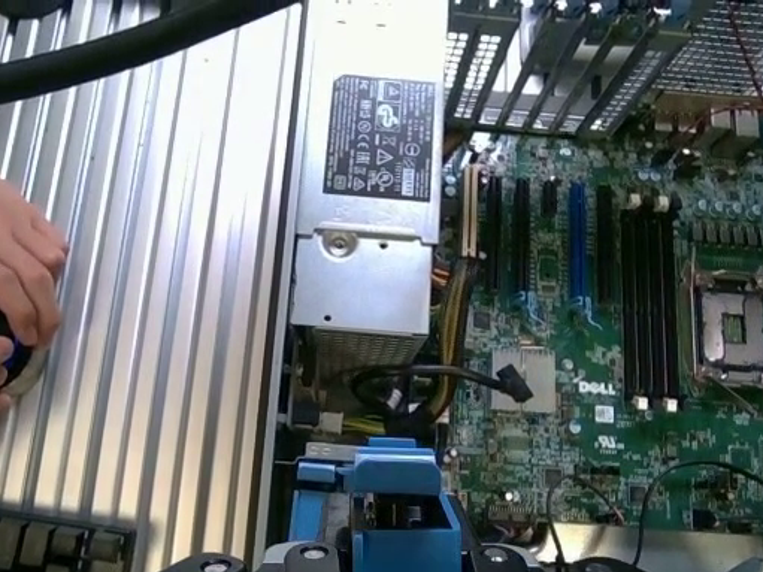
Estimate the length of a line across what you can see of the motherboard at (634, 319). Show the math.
True size ≈ 28.7 cm
Opposite edges: (634, 141), (634, 523)
Apparent size = 523 - 141 = 382 px
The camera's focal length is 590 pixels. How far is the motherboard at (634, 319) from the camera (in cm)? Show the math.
Depth = focal length · true size / apparent size = 590 · 28.7 / 382 = 44.3 cm
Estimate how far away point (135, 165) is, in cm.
45.7
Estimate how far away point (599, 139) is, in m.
0.451
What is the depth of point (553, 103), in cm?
41.9
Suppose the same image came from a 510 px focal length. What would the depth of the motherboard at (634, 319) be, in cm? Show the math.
Depth = focal length · true size / apparent size = 510 · 28.7 / 382 = 38.3 cm
